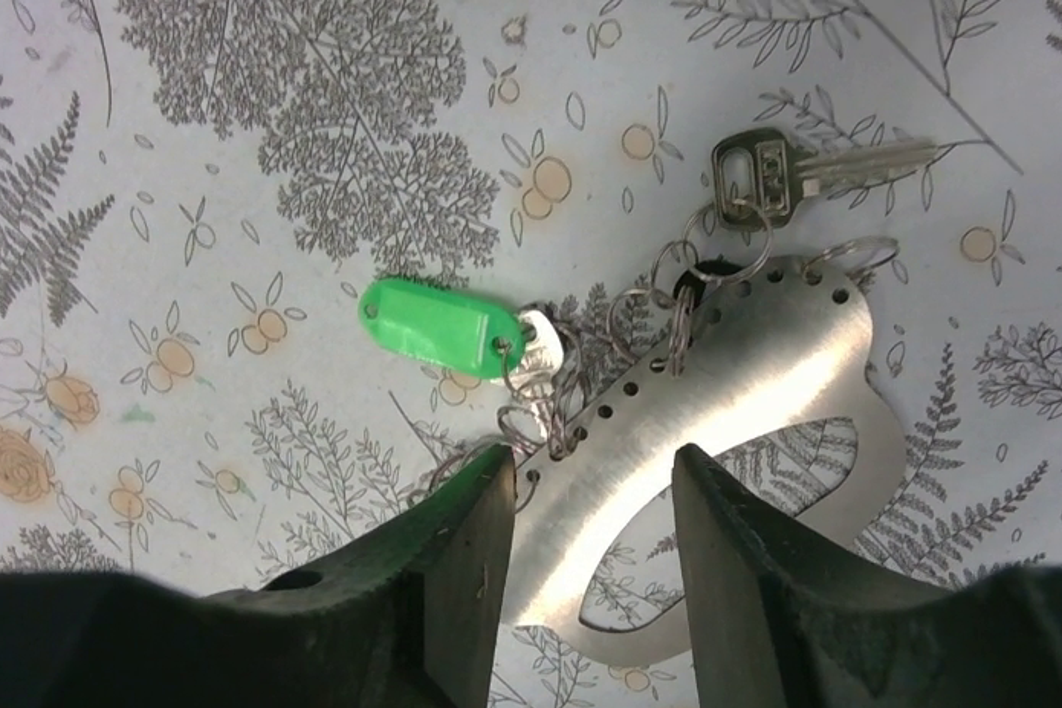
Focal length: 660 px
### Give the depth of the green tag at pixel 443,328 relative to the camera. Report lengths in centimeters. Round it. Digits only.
18

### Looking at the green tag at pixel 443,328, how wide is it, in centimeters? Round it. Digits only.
2

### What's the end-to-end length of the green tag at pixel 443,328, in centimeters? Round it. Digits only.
5

